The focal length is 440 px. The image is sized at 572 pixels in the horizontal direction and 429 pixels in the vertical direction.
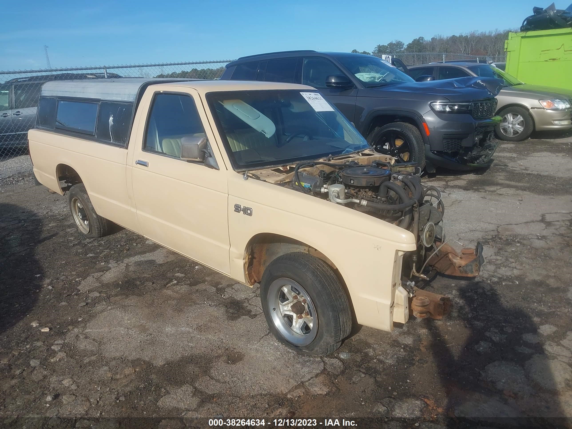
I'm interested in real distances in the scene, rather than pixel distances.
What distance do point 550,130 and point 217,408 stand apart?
1060 centimetres

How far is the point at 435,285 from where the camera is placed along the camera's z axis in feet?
13.5

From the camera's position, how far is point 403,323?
9.63 feet

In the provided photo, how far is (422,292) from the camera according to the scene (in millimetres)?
3014

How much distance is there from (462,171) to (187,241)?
6.03 metres

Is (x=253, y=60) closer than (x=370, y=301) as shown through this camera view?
No

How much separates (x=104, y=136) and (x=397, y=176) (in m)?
3.13

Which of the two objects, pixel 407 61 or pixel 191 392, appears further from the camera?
pixel 407 61

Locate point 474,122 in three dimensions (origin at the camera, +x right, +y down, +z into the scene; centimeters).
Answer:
(291, -143, 678)

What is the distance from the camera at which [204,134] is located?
364 cm

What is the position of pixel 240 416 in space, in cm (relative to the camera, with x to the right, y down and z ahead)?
(-28, 123, 268)

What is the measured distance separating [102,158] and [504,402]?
412cm

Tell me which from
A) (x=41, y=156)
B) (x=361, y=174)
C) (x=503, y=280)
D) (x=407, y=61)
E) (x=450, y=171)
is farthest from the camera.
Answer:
(x=407, y=61)

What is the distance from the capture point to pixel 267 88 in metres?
4.10

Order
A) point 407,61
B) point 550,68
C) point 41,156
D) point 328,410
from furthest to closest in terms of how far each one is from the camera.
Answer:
point 407,61 > point 550,68 > point 41,156 > point 328,410

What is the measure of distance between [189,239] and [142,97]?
149 cm

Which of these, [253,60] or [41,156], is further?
[253,60]

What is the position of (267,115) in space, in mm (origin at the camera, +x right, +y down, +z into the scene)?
(-169, -884, 3920)

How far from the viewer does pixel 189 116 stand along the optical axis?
382cm

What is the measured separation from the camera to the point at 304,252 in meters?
3.14

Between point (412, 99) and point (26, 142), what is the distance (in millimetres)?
9223

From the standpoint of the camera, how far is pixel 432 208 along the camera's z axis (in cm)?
337

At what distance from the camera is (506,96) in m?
10.5
